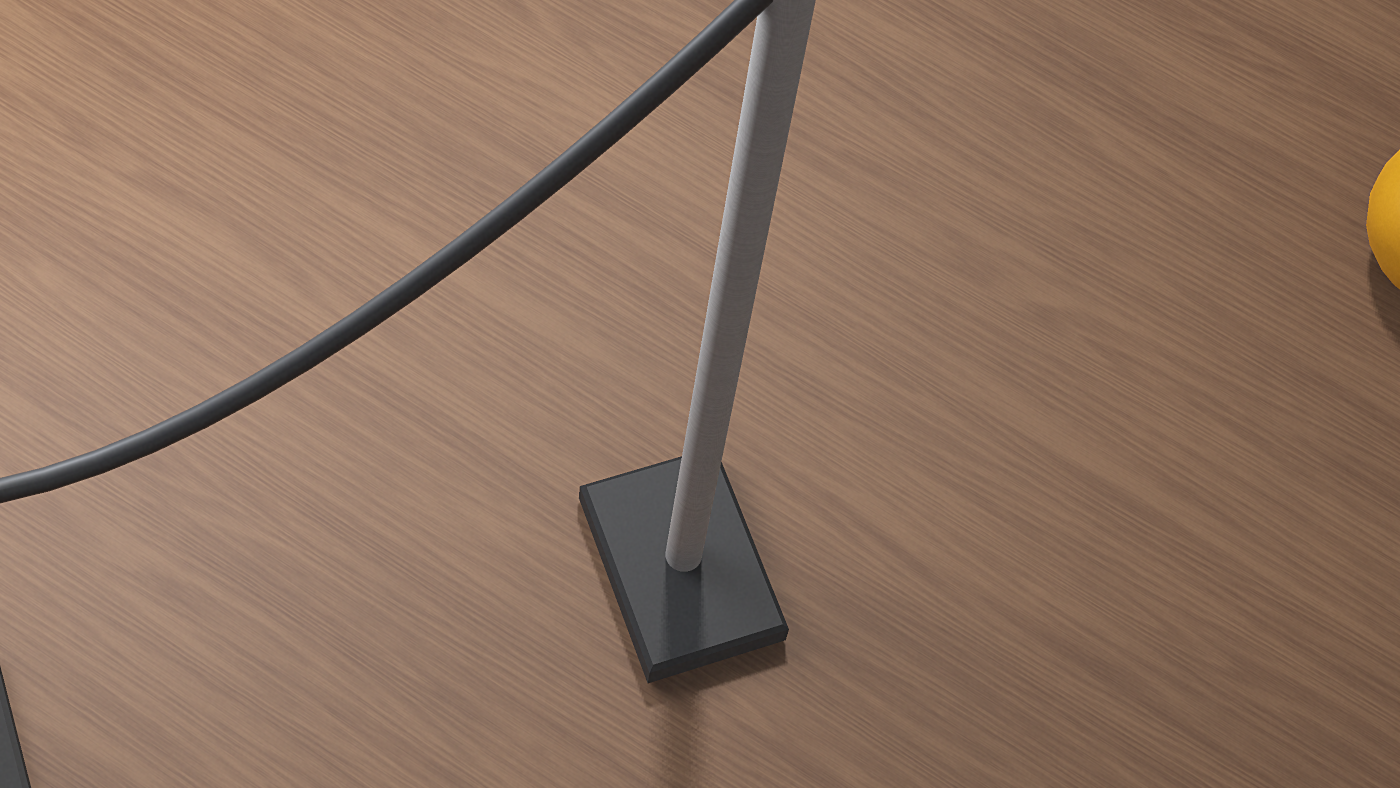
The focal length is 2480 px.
Work out how far point (x=1165, y=462) is from the camera's viewpoint. Answer: The scene depth at point (x=1165, y=462) is 98.8 cm.
What distance is point (x=779, y=200) from the camera at? Answer: Along the camera's viewing axis, point (x=779, y=200) is 103.0 cm out.
Assess if point (x=136, y=442) is at a larger distance from the camera than point (x=1021, y=614). Answer: Nope.
Find the real distance, not the image one, between point (x=1021, y=614) and point (x=136, y=442). Answer: A straight line from point (x=1021, y=614) to point (x=136, y=442) would be 38.2 cm long.
What's the z-distance of point (x=687, y=116) from the camera? Answer: The depth of point (x=687, y=116) is 104.5 cm.
How far back from the lens is point (x=1397, y=162)? Answer: In camera coordinates, point (x=1397, y=162) has a depth of 100.2 cm.
Along the viewing direction, how far away is point (x=721, y=165)? Answer: From the look of it, point (x=721, y=165) is 103.5 cm from the camera.
